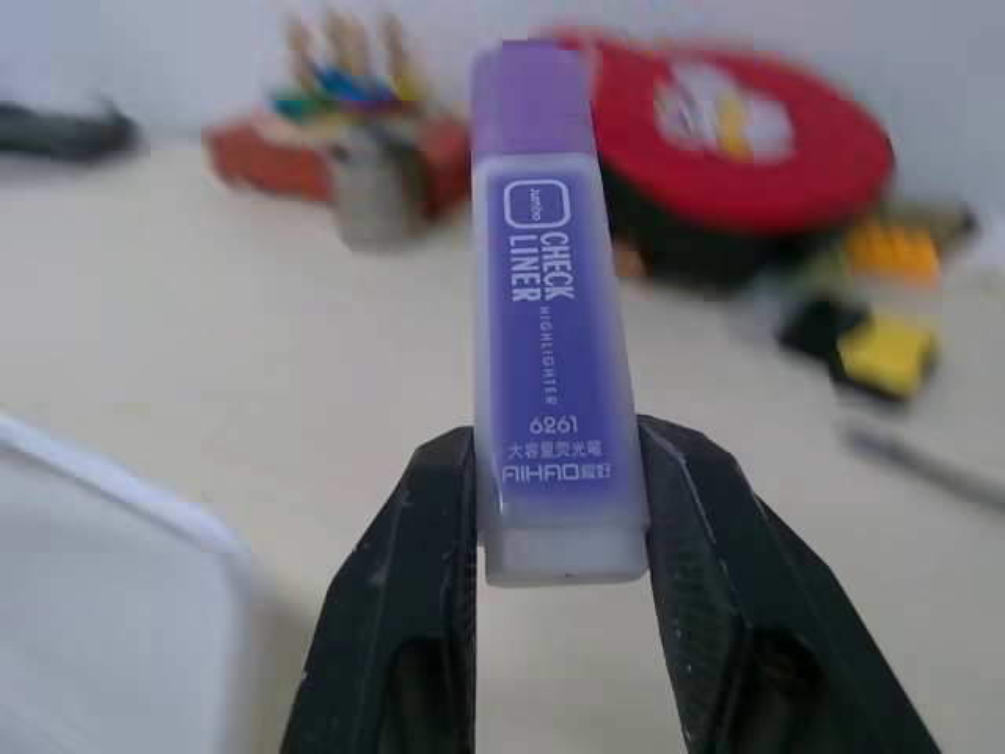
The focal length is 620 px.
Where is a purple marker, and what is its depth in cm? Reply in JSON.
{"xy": [562, 514], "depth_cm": 8.6}
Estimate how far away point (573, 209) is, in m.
0.11
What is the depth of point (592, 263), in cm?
10.7
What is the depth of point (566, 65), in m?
0.13
